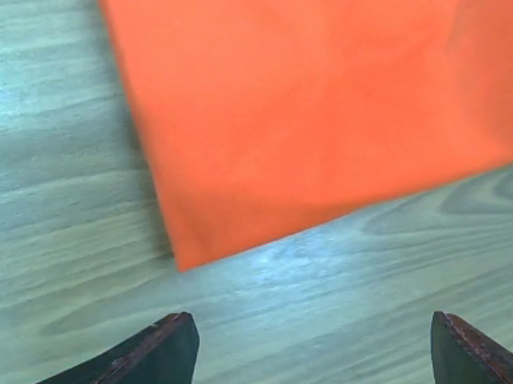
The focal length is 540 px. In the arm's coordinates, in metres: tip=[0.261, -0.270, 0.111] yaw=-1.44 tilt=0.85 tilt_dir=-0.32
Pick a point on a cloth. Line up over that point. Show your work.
Cloth: pixel (319, 71)
Going straight down, the gripper lands at: (222, 275)
Error right in the picture ≈ 0.036 m
Error up in the picture ≈ 0.084 m
Picture right, in the arm's axes = (cos(yaw), sin(yaw)) = (cos(-1.44), sin(-1.44)) = (0.130, -0.991)
Picture up, in the arm's axes = (-sin(yaw), cos(yaw)) = (0.991, 0.130)
Move = error right × picture right + error up × picture up = 0.036 × (0.130, -0.991) + 0.084 × (0.991, 0.130) = (0.088, -0.025) m
New position = tip + move = (0.261, -0.270) + (0.088, -0.025) = (0.349, -0.295) m
Length of the move = √(0.088² + (-0.025)²) = 0.091 m
Lined up already (within 0.02 m)? 0.091 ≥ 0.02, so no
